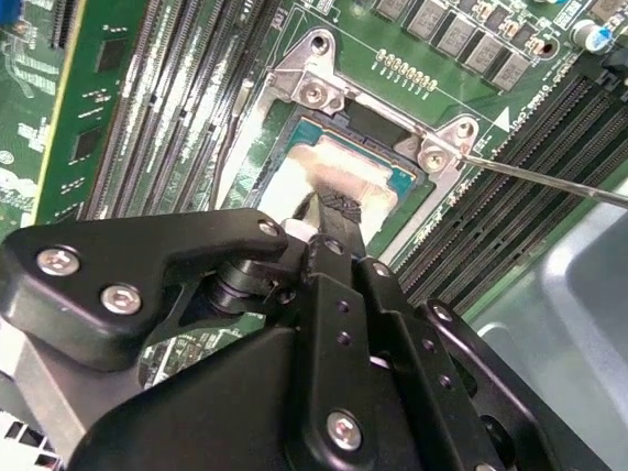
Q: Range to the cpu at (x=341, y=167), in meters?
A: 0.149 meters
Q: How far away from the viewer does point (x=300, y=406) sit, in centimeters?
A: 6.4 centimeters
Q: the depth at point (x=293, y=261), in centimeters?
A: 11.6 centimeters
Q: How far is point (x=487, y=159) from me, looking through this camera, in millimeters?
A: 155 millimeters
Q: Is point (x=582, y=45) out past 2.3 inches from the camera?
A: Yes
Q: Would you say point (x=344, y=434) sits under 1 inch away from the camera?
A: No
